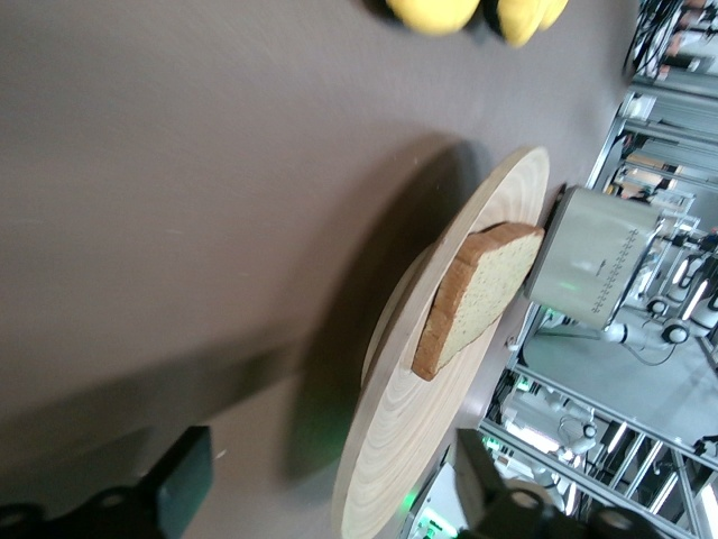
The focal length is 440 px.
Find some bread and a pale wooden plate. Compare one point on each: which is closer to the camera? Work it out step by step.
Bread: pixel (487, 272), depth ~ 24.6 cm
Pale wooden plate: pixel (420, 416), depth ~ 37.5 cm
Depths: 24.6 < 37.5
Closer: bread
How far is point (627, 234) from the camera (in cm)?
79.6
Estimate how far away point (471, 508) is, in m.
0.125
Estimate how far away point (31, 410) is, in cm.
9.9
